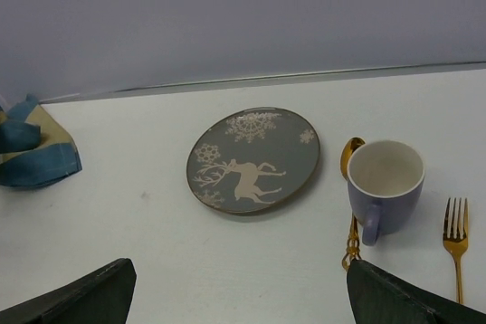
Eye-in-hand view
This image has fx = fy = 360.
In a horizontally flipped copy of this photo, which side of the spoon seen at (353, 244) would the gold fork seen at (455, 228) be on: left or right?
Left.
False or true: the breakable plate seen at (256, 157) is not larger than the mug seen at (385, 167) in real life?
False.
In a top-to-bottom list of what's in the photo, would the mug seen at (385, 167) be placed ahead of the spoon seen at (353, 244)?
Yes.
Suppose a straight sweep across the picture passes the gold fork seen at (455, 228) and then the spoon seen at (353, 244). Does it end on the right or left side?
Left.
